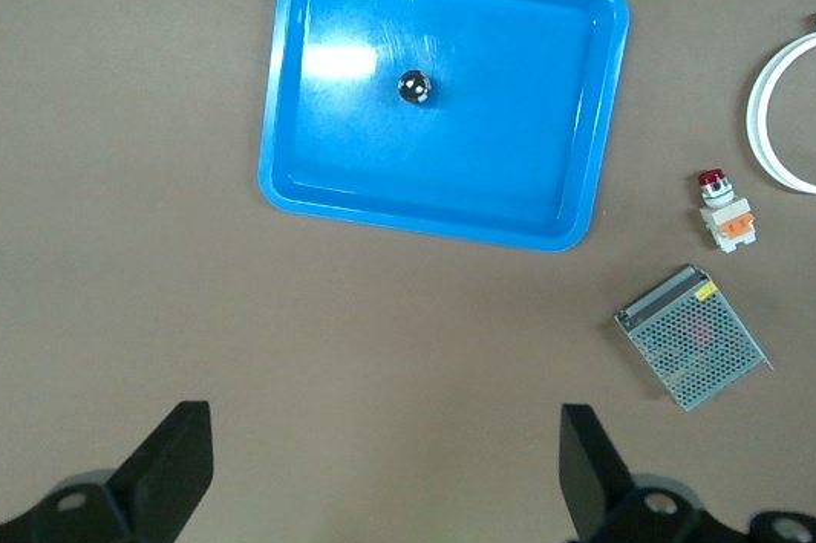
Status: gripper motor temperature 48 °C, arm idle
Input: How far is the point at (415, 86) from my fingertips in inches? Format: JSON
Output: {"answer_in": 16.9}
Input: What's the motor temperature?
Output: The gripper motor is at 48 °C.
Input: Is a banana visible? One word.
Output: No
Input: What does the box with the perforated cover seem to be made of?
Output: Silvery metal
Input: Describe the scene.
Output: A plain brownish-grey surface is seen from above, with a blue tray holding a small black-and-white ball-like object. To the right are a white curved object, a small white and orange piece with a dark red top, and a metal box with a perforated cover. Two black gripper fingers reach in from the bottom corners.
